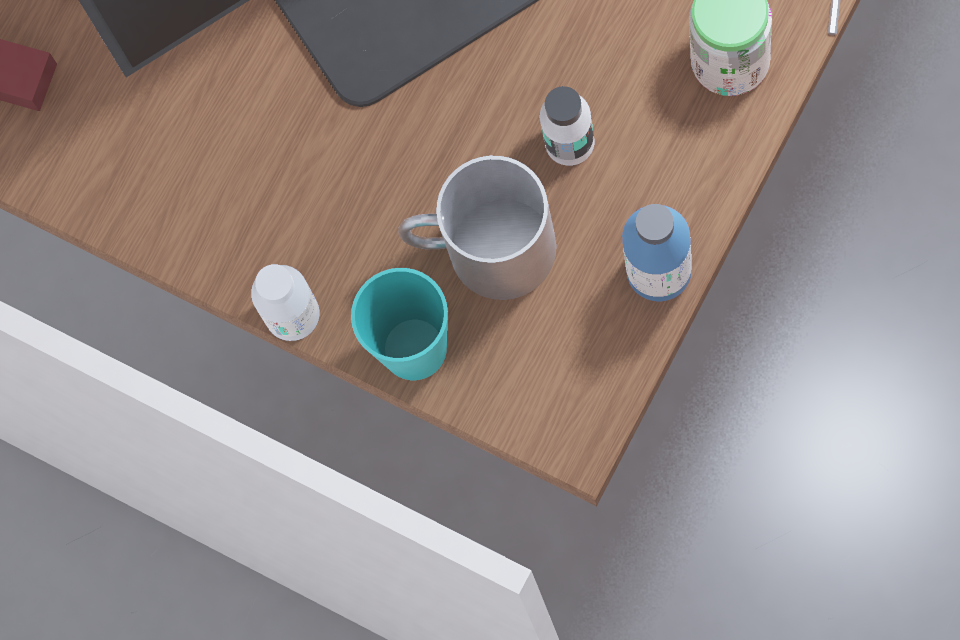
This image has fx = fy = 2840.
Input: I need to know: is the jar at (730, 44) nearer the camera than the surface at (928, 487) is? (Y/N)
Output: Y
Input: I need to know: is the surface at (419, 427) nearer the camera than the bottle at (657, 252) is? (Y/N)
Output: N
Input: what is distance of the mug at (491, 227) to the camera
No need to be exact.
Output: Roughly 2.4 meters from the viewpoint.
Input: Please tell me the depth of the surface at (513, 237) as seen from the camera. No need to be exact.
Output: 2.4 meters from the camera.
Input: Checking: how far is the surface at (344, 57) from my camera right now? No need to be exact.
Output: 2.4 meters from the camera.
